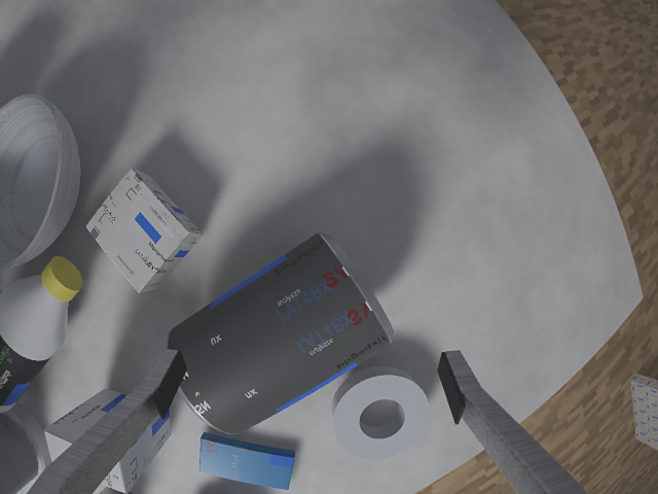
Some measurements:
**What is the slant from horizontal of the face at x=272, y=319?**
~21 degrees

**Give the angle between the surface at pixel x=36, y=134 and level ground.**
~54 degrees

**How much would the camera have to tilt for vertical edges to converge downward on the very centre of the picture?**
~4 degrees

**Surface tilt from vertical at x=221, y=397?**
~82 degrees

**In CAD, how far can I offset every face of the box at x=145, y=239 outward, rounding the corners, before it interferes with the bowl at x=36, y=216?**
~0.018 meters

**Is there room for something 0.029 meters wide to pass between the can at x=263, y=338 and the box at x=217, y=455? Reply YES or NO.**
YES

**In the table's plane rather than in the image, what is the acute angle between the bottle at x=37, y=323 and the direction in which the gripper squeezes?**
~39 degrees

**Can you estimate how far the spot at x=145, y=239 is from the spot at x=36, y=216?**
~0.130 meters

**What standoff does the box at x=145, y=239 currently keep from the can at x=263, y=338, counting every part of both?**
~0.034 meters

